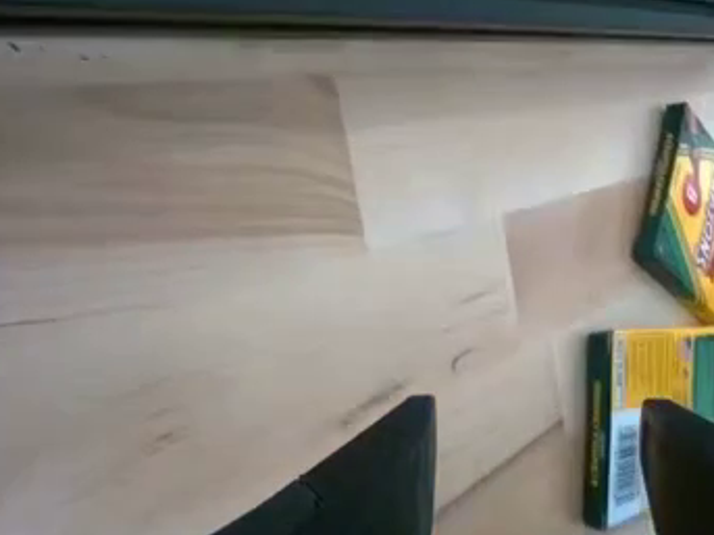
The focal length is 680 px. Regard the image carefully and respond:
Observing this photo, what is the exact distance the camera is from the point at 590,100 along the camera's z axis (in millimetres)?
239

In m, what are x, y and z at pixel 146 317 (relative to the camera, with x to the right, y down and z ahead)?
(-0.041, 0.010, 0.142)

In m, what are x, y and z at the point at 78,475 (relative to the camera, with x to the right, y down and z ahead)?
(-0.051, 0.039, 0.134)

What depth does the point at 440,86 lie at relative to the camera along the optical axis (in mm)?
193

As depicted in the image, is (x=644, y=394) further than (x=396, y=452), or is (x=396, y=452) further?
(x=644, y=394)

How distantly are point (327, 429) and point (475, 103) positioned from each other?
104 mm

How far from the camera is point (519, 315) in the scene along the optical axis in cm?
21.1

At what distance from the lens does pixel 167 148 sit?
0.478 ft

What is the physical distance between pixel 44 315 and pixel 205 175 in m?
0.041

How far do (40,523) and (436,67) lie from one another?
0.143 metres

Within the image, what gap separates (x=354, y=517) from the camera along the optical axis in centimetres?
6.7

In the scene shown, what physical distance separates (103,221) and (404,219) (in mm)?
76

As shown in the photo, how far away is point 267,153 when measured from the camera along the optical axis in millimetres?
159

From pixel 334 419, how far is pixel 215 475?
3.2cm

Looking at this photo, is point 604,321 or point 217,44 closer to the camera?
point 217,44

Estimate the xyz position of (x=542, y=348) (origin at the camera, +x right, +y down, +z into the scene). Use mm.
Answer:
(62, 27, 218)

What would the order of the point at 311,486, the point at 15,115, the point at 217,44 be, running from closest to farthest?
the point at 311,486
the point at 15,115
the point at 217,44

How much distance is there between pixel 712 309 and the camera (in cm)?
27.7

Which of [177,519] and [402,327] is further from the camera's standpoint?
[402,327]

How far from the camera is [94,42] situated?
5.45 inches

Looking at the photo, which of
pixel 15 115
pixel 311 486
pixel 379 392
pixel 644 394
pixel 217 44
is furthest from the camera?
pixel 644 394

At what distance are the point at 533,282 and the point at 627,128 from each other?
85 millimetres

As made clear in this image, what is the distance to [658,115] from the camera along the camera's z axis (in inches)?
10.60
